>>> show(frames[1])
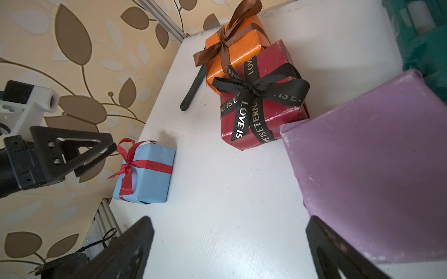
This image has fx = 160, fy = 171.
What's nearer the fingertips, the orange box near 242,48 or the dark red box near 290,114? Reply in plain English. The dark red box, it's closer.
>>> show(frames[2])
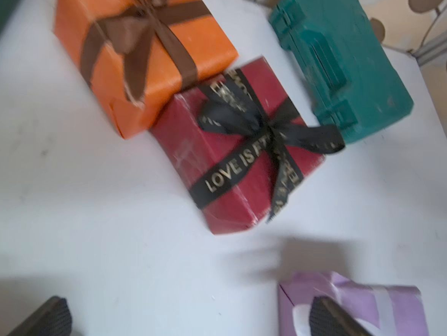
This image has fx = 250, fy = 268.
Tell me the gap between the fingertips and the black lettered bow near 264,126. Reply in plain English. The black lettered bow near 264,126 is 187 millimetres away.
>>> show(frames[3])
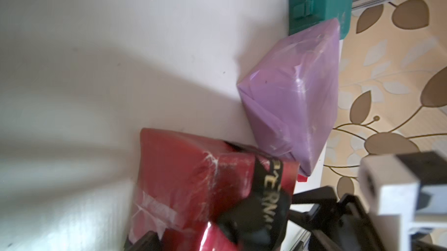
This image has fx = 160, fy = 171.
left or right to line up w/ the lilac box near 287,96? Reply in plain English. Right, judging by the image.
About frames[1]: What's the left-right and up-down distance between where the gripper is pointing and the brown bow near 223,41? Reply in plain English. The offset is 11 millimetres to the left and 109 millimetres up.
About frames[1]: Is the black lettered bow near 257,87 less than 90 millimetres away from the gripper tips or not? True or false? False.
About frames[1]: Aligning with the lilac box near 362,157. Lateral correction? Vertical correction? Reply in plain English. 128 millimetres to the right and 5 millimetres up.
